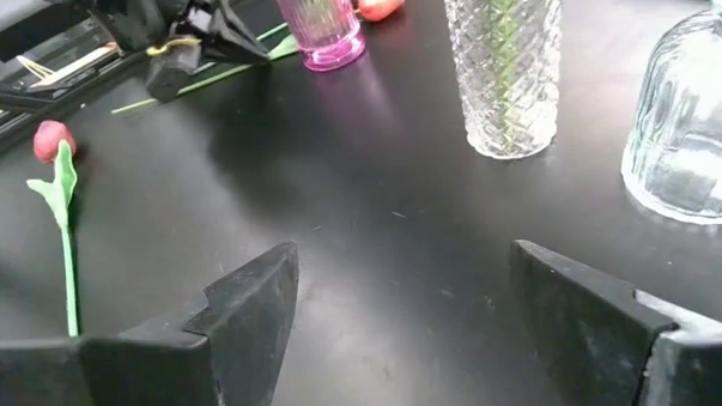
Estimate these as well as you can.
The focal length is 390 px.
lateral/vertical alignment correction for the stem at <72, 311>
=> 21.3 cm left and 11.0 cm down
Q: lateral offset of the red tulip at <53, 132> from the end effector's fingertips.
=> 32.7 cm left
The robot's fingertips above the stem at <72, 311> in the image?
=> yes
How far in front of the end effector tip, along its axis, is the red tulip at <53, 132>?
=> 27.6 cm
